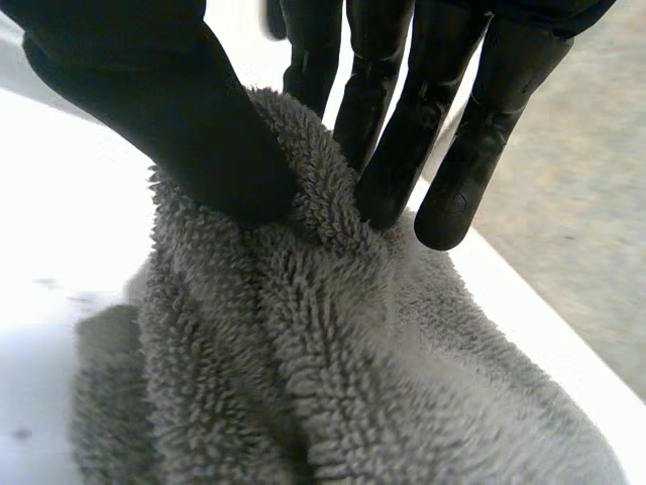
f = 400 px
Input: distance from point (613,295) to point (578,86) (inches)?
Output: around 14.3in
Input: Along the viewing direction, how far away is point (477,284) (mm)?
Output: around 483mm
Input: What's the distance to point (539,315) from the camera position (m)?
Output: around 0.551m
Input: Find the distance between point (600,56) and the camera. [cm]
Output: around 66.7cm
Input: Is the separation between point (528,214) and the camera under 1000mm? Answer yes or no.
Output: yes
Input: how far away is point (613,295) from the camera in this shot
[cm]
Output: around 57.9cm
